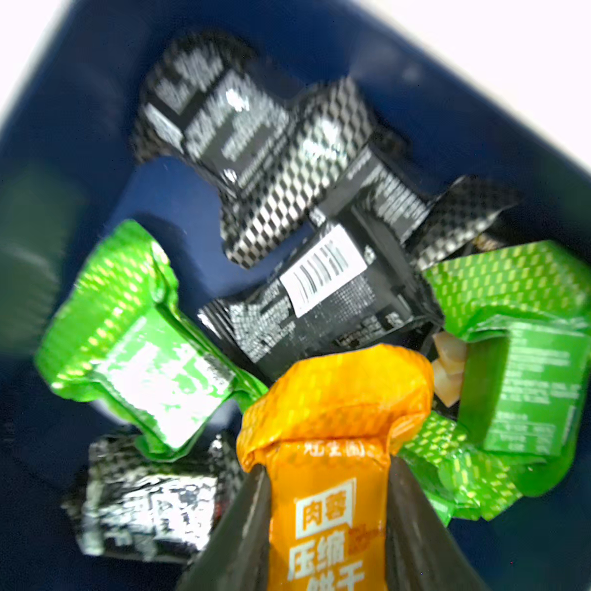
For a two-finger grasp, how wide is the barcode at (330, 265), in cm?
Close to 1.4 cm.
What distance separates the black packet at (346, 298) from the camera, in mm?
I'd say 100 mm.
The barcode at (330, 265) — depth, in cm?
The depth is 10.0 cm.
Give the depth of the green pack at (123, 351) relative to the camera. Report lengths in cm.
Somewhere near 11.9 cm.
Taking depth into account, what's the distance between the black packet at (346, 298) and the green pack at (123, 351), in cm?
approx 8.3 cm
